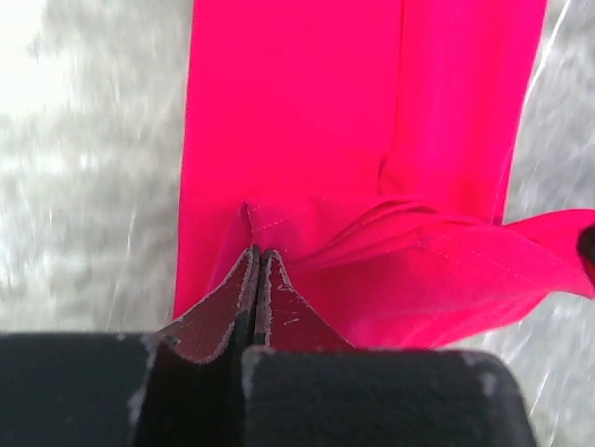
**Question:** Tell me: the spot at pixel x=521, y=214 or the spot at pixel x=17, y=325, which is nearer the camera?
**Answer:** the spot at pixel x=17, y=325

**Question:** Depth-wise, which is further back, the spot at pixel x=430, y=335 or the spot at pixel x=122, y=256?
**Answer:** the spot at pixel x=430, y=335

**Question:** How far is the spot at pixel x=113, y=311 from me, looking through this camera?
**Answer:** roughly 188 mm

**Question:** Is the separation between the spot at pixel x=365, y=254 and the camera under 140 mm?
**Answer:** no

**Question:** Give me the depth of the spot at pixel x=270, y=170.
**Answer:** roughly 204 mm

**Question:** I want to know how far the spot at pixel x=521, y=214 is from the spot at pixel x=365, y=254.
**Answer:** roughly 159 mm

